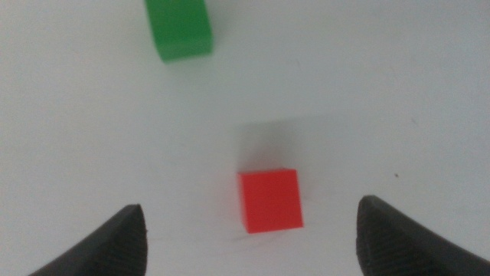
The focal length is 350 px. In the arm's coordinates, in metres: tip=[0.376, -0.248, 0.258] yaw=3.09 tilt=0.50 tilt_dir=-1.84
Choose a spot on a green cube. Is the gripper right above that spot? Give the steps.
Green cube: at (179, 21)
Going straight down, the gripper lands at: (228, 193)
Error right in the picture ≈ -0.036 m
Error up in the picture ≈ 0.144 m
Picture right, in the arm's axes = (cos(yaw), sin(yaw)) = (cos(3.09), sin(3.09)) = (-0.999, 0.052)
Picture up, in the arm's axes = (-sin(yaw), cos(yaw)) = (-0.052, -0.999)
Move = error right * picture right + error up * picture up = -0.036 * (-0.999, 0.052) + 0.144 * (-0.052, -0.999) = (0.028, -0.146) m
Target = tip + move = (0.376, -0.248) + (0.028, -0.146) = (0.404, -0.394) m
Distance to move = sqrt(0.028^2 + (-0.146)^2) = 0.149 m
Lined up (within 0.02 m)? 0.149 >= 0.02, so no
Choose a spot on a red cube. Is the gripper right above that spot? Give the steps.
Red cube: at (269, 188)
Going straight down, the gripper lands at: (228, 193)
Error right in the picture ≈ 0.028 m
Error up in the picture ≈ 0.004 m
Picture right, in the arm's axes = (cos(yaw), sin(yaw)) = (cos(3.09), sin(3.09)) = (-0.999, 0.052)
Picture up, in the arm's axes = (-sin(yaw), cos(yaw)) = (-0.052, -0.999)
Move = error right * picture right + error up * picture up = 0.028 * (-0.999, 0.052) + 0.004 * (-0.052, -0.999) = (-0.028, -0.003) m
Target = tip + move = (0.376, -0.248) + (-0.028, -0.003) = (0.348, -0.251) m
Distance to move = sqrt((-0.028)^2 + (-0.003)^2) = 0.028 m
Lined up (within 0.02 m)? 0.028 >= 0.02, so no
